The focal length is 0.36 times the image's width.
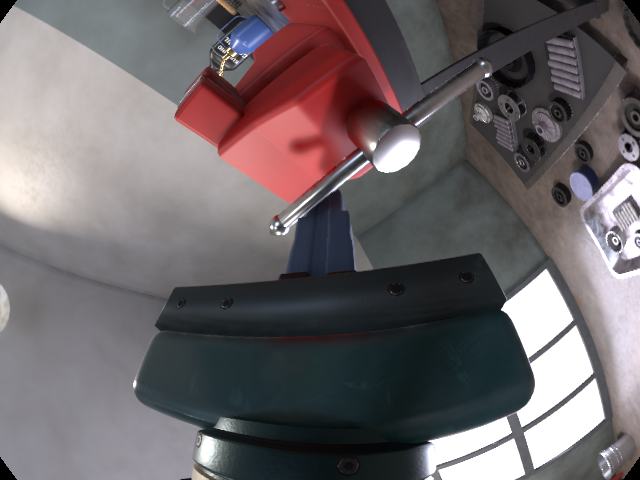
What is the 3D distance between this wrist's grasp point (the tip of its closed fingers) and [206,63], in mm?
919

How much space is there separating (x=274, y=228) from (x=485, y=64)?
0.150 m

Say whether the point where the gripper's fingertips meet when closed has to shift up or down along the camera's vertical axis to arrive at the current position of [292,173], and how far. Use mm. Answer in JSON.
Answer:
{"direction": "up", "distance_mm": 20}

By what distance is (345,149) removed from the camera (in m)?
0.128

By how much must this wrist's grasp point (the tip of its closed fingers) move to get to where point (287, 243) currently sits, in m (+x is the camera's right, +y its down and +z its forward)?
(-0.254, 0.051, 1.619)

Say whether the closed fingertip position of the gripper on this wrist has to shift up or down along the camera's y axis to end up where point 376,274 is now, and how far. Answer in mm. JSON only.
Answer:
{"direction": "down", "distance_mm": 34}

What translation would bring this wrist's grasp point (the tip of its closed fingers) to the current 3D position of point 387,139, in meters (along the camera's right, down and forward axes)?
(0.024, -0.020, -0.059)

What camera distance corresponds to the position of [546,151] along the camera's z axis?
614 mm

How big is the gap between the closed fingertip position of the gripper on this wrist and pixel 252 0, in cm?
42.0

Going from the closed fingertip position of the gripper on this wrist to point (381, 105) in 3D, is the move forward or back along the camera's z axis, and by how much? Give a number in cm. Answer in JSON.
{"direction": "back", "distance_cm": 5.3}

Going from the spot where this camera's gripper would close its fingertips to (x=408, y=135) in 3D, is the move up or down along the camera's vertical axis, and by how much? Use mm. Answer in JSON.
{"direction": "up", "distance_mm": 23}

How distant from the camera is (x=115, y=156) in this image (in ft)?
2.385

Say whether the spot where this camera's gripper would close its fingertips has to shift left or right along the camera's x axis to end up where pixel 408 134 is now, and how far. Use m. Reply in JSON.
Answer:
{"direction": "right", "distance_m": 0.035}

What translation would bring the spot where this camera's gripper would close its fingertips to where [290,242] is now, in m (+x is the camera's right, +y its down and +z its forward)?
(-0.231, 0.043, 1.623)

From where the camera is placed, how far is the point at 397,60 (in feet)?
0.522

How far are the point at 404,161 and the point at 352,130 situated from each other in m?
0.030

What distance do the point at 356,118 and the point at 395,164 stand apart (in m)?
0.030

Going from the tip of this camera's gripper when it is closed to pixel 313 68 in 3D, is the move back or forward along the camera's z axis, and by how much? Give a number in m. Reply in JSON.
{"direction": "back", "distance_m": 0.055}

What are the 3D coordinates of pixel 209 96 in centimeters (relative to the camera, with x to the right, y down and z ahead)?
(-6.0, -7.8, 10.0)

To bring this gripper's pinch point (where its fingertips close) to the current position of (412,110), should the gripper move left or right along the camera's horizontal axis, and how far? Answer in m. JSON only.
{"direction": "right", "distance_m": 0.040}
